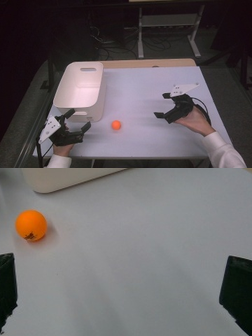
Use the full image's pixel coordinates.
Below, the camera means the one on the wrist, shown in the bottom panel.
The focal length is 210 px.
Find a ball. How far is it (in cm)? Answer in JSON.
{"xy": [32, 226], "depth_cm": 25.8}
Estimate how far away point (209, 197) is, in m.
0.32
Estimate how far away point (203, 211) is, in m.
0.30
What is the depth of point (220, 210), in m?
0.30
